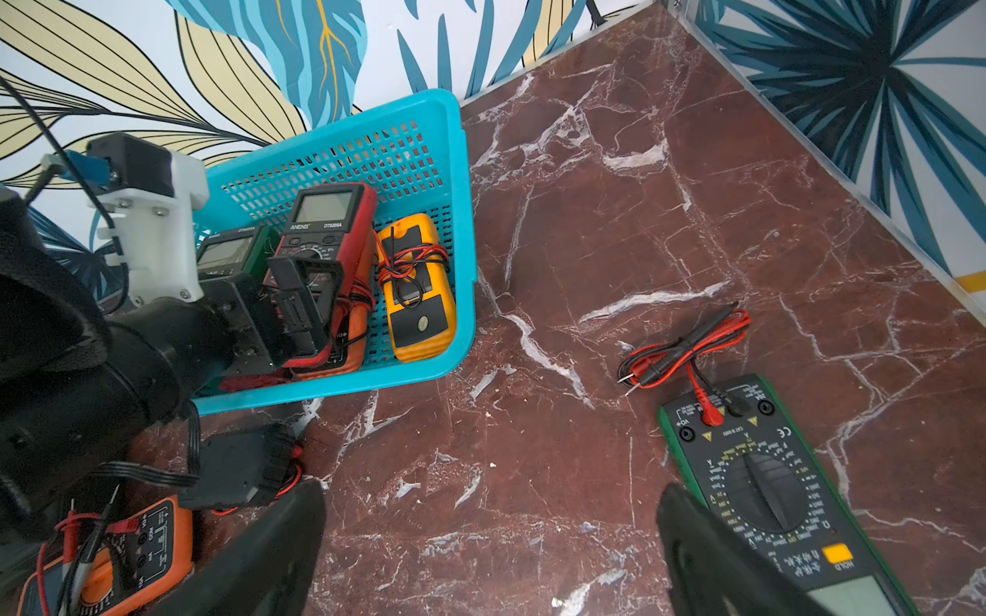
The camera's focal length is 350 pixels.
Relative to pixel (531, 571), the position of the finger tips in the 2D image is higher.
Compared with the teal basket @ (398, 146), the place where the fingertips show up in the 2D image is lower.
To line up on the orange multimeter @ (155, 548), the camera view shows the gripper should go down.
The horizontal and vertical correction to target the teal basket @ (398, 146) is 9.6 cm left and 6.2 cm up.
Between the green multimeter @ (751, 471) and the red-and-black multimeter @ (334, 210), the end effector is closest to the green multimeter.
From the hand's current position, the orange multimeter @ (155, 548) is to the left.
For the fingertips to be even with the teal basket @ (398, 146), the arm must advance 34.1 cm.
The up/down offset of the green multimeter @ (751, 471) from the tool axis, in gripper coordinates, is 10.9 cm down.
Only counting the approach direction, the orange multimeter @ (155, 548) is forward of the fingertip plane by 13.6 cm.
